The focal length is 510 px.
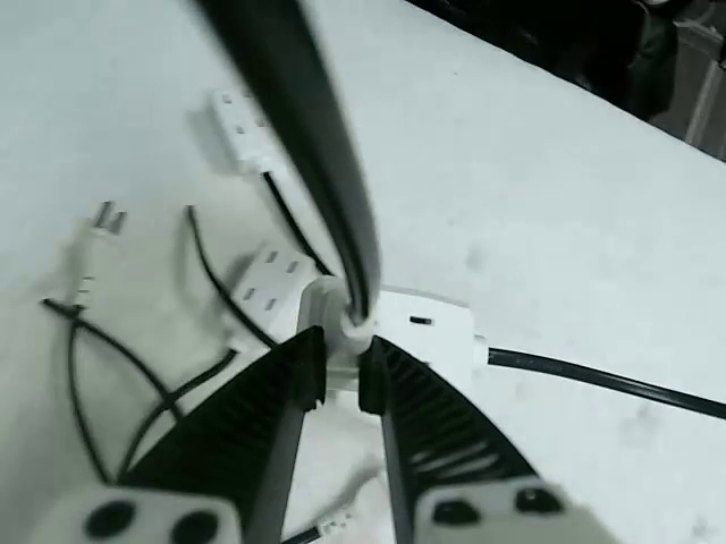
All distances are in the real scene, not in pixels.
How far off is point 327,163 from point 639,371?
28.3 centimetres

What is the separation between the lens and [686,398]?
0.928 ft

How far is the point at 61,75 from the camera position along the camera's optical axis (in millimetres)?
318

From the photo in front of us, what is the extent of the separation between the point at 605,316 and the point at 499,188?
0.096m

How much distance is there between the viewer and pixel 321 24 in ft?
1.150

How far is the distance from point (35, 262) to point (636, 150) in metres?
0.366

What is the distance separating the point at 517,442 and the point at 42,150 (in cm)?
30.8

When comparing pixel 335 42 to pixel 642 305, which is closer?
pixel 642 305

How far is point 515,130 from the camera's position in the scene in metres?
0.334

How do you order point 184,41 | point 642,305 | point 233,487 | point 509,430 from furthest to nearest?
point 184,41 > point 642,305 > point 509,430 > point 233,487

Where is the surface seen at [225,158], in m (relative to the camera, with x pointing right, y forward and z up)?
(-0.078, 0.307, 0.063)

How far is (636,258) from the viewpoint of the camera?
12.25 inches

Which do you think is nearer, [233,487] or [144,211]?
[233,487]

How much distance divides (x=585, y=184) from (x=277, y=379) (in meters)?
0.282

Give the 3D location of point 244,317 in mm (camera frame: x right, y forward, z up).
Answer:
(-57, 259, -27)

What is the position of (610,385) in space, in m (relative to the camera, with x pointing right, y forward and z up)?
(0.137, 0.280, -0.066)

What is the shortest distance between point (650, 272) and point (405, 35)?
0.719 feet

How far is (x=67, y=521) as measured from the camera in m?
0.069

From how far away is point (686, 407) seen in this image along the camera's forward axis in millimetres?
281

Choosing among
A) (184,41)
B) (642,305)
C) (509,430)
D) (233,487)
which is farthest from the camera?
(184,41)

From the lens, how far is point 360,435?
0.255 metres

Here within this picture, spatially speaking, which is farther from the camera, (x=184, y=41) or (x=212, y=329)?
(x=184, y=41)

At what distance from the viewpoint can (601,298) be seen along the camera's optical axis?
0.299 m
